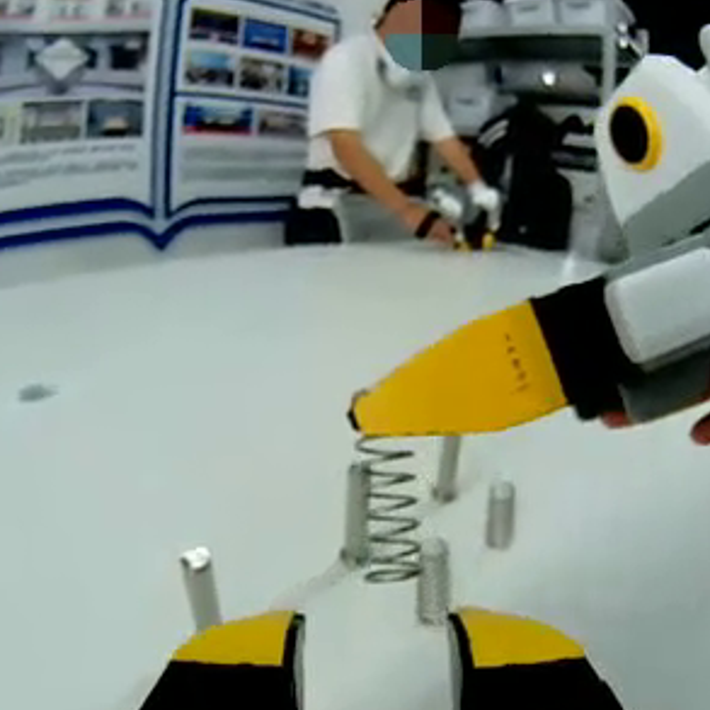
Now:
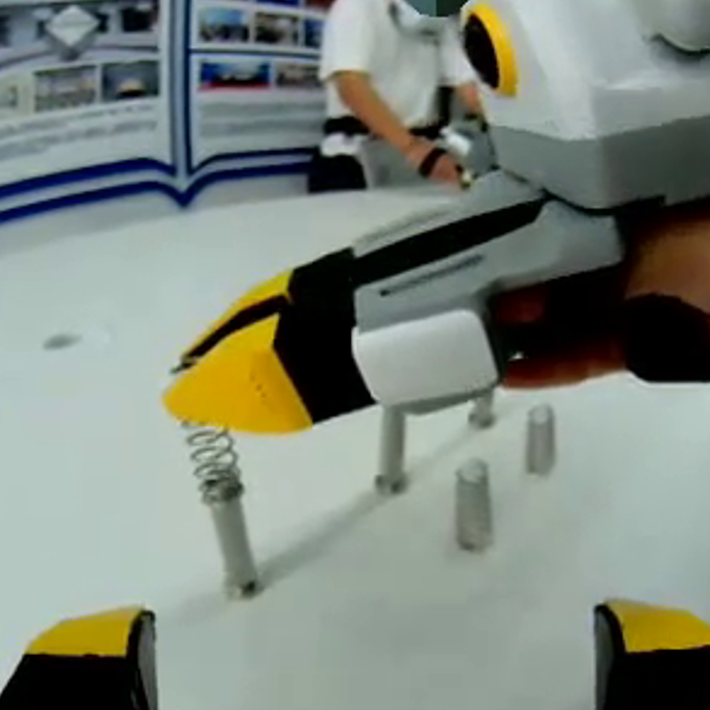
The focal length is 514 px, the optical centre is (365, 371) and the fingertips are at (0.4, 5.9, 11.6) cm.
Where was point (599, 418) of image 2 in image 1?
[562, 492]
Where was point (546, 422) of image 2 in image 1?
[507, 499]
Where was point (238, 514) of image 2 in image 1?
[209, 583]
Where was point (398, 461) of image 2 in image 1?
[362, 536]
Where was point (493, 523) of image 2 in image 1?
[452, 595]
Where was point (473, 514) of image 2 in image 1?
[434, 587]
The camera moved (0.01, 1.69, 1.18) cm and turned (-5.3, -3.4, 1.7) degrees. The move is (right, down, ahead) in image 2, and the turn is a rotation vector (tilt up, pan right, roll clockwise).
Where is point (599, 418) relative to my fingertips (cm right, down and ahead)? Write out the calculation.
Same point in image 1: (562, 492)
Lens distortion: too large to triangulate
Depth ≈ 31.5 cm
Right of the camera ≈ 15.5 cm
Down from the camera ≈ 3.1 cm
From the fingertips = (right, down, depth) − fingertips = (15.5, 3.1, 31.5) − (0.4, 5.9, 11.6) = (15.1, -2.8, 19.9) cm
Would the fingertips close on that exact spot? no
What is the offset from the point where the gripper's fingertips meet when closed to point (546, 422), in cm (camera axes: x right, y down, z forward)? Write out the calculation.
Same point in image 1: (507, 499)
Lens distortion: too large to triangulate
Depth ≈ 28.9 cm
Right of the camera ≈ 10.7 cm
Down from the camera ≈ 3.0 cm
From the fingertips = (right, down, depth) − fingertips = (10.7, 3.0, 28.9) − (0.4, 5.9, 11.6) = (10.3, -2.9, 17.3) cm
Would the fingertips close on that exact spot? no
